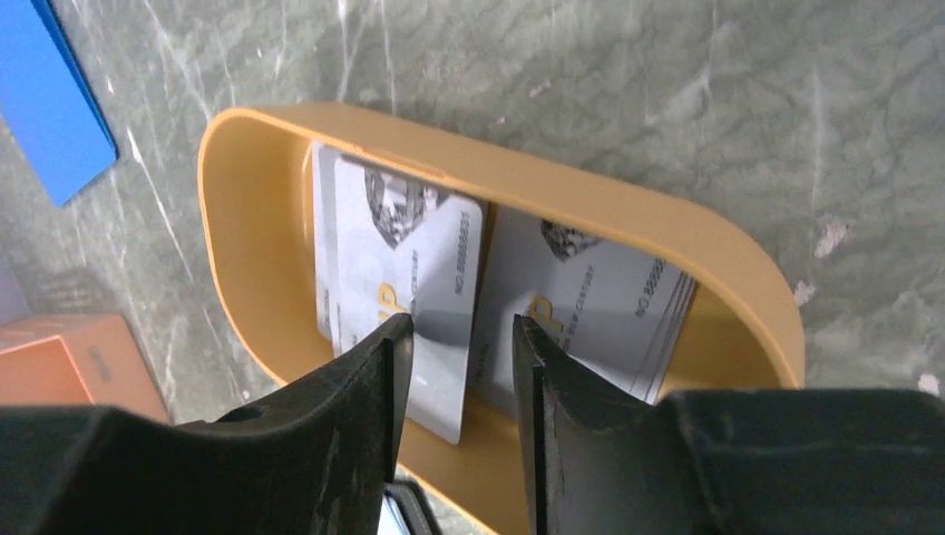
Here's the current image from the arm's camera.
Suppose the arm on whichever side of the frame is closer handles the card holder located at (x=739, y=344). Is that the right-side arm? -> Yes
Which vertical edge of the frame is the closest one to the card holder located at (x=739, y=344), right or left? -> Right
